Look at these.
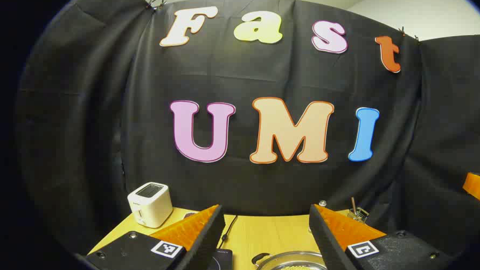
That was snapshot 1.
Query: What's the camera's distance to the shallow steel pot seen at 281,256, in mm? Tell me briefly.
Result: 378 mm or so.
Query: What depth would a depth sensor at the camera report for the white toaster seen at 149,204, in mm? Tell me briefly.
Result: Around 534 mm.
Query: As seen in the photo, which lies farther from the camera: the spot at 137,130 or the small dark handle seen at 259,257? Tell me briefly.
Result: the spot at 137,130
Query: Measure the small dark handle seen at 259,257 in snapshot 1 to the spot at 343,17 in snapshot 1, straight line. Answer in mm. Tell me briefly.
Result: Around 1255 mm.
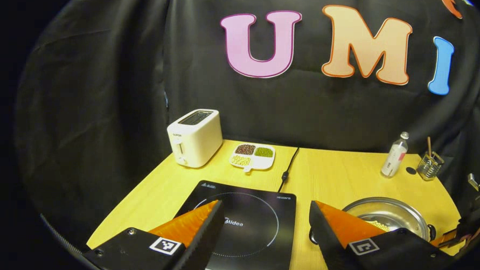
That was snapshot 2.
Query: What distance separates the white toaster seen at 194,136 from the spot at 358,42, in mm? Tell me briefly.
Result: Close to 622 mm.
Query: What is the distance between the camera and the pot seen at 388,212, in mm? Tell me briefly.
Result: 260 mm from the camera.
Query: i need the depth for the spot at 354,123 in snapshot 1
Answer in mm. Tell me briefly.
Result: Depth: 632 mm.
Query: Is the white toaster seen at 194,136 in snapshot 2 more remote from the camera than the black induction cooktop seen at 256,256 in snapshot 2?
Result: yes
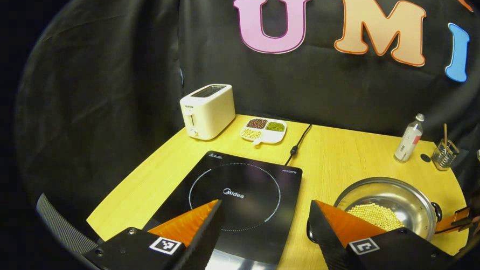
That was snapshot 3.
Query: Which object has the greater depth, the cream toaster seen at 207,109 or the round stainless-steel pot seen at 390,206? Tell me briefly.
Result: Looks like the cream toaster.
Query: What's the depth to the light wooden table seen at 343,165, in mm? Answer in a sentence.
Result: The light wooden table seen at 343,165 sits about 430 mm away.
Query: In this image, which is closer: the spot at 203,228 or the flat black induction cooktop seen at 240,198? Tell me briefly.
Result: Looks like the spot at 203,228.
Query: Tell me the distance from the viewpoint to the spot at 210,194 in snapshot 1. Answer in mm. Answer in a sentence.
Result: I'd say 742 mm.
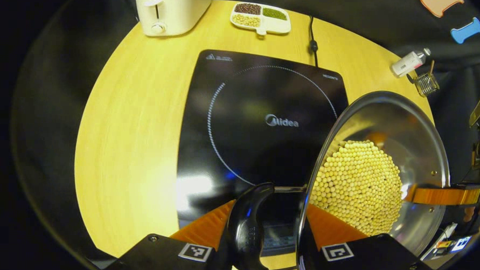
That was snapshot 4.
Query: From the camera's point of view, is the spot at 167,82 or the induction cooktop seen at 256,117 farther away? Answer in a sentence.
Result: I think the spot at 167,82.
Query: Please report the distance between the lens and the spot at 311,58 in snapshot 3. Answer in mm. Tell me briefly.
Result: Estimated at 479 mm.
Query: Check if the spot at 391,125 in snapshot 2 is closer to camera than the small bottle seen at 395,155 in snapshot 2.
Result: no
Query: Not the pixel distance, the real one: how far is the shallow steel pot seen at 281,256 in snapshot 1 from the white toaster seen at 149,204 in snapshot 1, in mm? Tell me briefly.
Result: 492 mm or so.
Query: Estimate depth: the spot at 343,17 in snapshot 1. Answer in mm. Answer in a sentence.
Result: Its depth is about 586 mm.
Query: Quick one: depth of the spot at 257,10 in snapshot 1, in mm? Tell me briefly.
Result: Maybe 645 mm.
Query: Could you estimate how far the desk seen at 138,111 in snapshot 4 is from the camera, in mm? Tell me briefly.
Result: About 253 mm from the camera.
